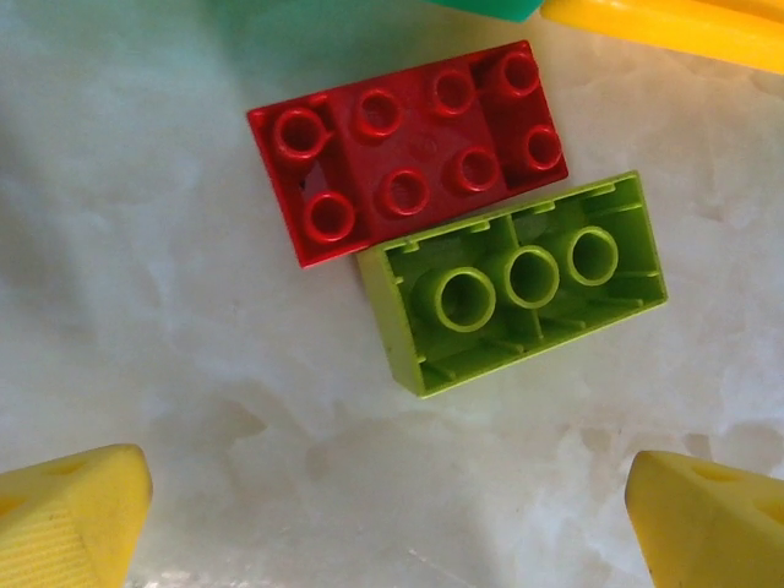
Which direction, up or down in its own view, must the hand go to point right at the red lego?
Up

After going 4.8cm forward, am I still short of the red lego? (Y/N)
N

